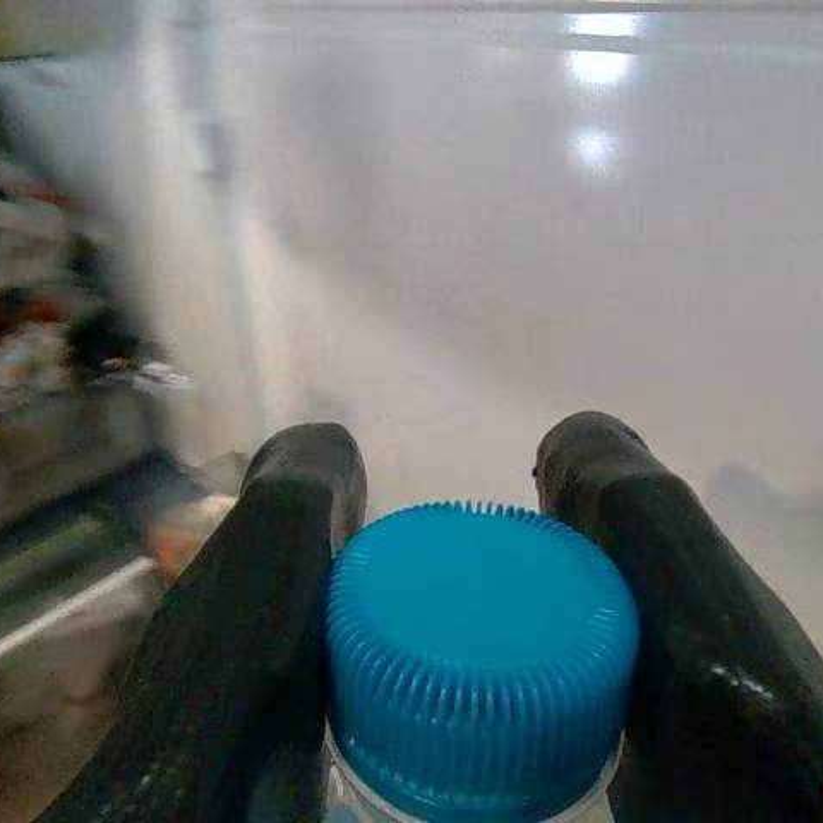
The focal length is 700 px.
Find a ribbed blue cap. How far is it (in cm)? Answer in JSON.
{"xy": [486, 626], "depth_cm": 6.1}
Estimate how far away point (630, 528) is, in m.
0.070
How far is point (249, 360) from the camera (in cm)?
49.0
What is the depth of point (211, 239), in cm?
45.4
